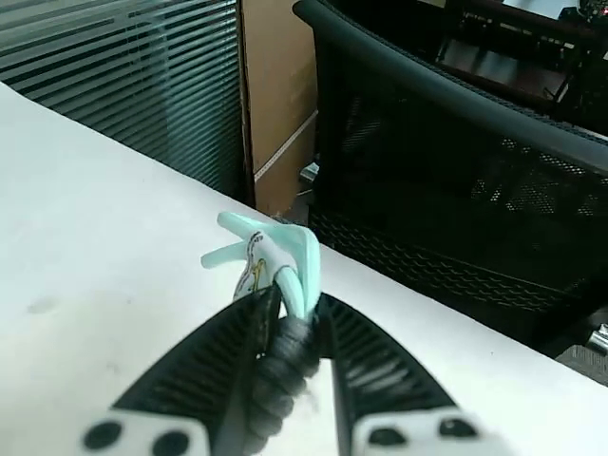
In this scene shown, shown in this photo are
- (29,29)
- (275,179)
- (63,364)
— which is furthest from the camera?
(275,179)

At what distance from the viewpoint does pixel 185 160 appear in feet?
4.016

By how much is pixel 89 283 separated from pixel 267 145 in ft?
3.787

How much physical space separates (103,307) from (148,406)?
1.156ft

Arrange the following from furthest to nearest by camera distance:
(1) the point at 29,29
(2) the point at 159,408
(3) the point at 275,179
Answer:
1. (3) the point at 275,179
2. (1) the point at 29,29
3. (2) the point at 159,408

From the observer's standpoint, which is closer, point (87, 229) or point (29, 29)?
point (87, 229)

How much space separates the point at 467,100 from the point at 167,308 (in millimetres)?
331

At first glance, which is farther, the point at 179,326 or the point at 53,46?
the point at 53,46

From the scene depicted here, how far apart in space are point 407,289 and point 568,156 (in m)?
0.203

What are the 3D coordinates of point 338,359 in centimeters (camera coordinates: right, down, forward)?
(0.6, 3.1, 10.1)

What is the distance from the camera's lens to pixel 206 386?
3.50 inches

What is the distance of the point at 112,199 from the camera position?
0.488 metres

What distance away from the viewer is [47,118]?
0.569 metres

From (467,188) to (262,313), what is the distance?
1.362 ft

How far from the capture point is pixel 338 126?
20.46 inches

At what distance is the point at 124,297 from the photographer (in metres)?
0.405

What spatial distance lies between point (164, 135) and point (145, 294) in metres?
0.787

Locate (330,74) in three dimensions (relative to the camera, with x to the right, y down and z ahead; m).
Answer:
(0.019, -0.164, 0.459)

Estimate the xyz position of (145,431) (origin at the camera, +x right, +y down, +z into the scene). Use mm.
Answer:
(-29, 35, 73)

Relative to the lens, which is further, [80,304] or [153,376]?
[80,304]

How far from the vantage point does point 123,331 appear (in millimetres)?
381

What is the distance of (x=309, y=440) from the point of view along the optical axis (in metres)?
0.343

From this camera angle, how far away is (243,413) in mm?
97
